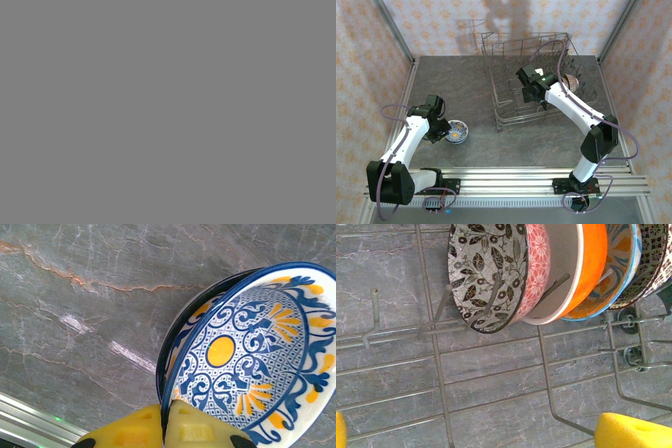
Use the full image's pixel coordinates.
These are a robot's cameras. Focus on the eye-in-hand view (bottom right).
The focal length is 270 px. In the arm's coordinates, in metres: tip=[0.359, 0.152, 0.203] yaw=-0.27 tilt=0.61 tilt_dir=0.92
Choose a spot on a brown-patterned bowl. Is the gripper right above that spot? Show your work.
Brown-patterned bowl: pixel (654, 229)
Where the gripper would land: (424, 377)
Gap right in the picture ≈ 0.155 m
Gap up in the picture ≈ 0.115 m
Picture right, in the arm's axes = (cos(yaw), sin(yaw)) = (cos(-0.27), sin(-0.27)) = (0.964, -0.267)
Picture up, in the arm's axes = (-sin(yaw), cos(yaw)) = (0.267, 0.964)
Move = gap right * picture right + gap up * picture up = 0.155 * (0.964, -0.267) + 0.115 * (0.267, 0.964) = (0.180, 0.069) m
Goal = tip + move = (0.359, 0.152) + (0.180, 0.069) = (0.539, 0.221) m
Distance to move = sqrt(0.180^2 + 0.069^2) = 0.193 m
Lined up (within 0.02 m)? 0.193 >= 0.02, so no
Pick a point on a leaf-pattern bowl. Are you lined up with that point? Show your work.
Leaf-pattern bowl: pixel (489, 256)
Where the gripper would land: (424, 377)
Gap right in the picture ≈ 0.058 m
Gap up in the picture ≈ 0.120 m
Picture right, in the arm's axes = (cos(yaw), sin(yaw)) = (cos(-0.27), sin(-0.27)) = (0.964, -0.267)
Picture up, in the arm's axes = (-sin(yaw), cos(yaw)) = (0.267, 0.964)
Move = gap right * picture right + gap up * picture up = 0.058 * (0.964, -0.267) + 0.120 * (0.267, 0.964) = (0.088, 0.100) m
Goal = tip + move = (0.359, 0.152) + (0.088, 0.100) = (0.447, 0.252) m
Distance to move = sqrt(0.088^2 + 0.100^2) = 0.133 m
Lined up (within 0.02 m)? 0.133 >= 0.02, so no
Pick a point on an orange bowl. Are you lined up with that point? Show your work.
Orange bowl: pixel (588, 244)
Where the gripper would land: (424, 377)
Gap right in the picture ≈ 0.088 m
Gap up in the picture ≈ 0.093 m
Picture right, in the arm's axes = (cos(yaw), sin(yaw)) = (cos(-0.27), sin(-0.27)) = (0.964, -0.267)
Picture up, in the arm's axes = (-sin(yaw), cos(yaw)) = (0.267, 0.964)
Move = gap right * picture right + gap up * picture up = 0.088 * (0.964, -0.267) + 0.093 * (0.267, 0.964) = (0.110, 0.066) m
Goal = tip + move = (0.359, 0.152) + (0.110, 0.066) = (0.469, 0.218) m
Distance to move = sqrt(0.110^2 + 0.066^2) = 0.128 m
Lined up (within 0.02 m)? 0.128 >= 0.02, so no
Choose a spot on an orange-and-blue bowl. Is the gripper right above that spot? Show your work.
Orange-and-blue bowl: pixel (620, 237)
Where the gripper would land: (424, 377)
Gap right in the picture ≈ 0.140 m
Gap up in the picture ≈ 0.116 m
Picture right, in the arm's axes = (cos(yaw), sin(yaw)) = (cos(-0.27), sin(-0.27)) = (0.964, -0.267)
Picture up, in the arm's axes = (-sin(yaw), cos(yaw)) = (0.267, 0.964)
Move = gap right * picture right + gap up * picture up = 0.140 * (0.964, -0.267) + 0.116 * (0.267, 0.964) = (0.166, 0.074) m
Goal = tip + move = (0.359, 0.152) + (0.166, 0.074) = (0.525, 0.226) m
Distance to move = sqrt(0.166^2 + 0.074^2) = 0.182 m
Lined up (within 0.02 m)? 0.182 >= 0.02, so no
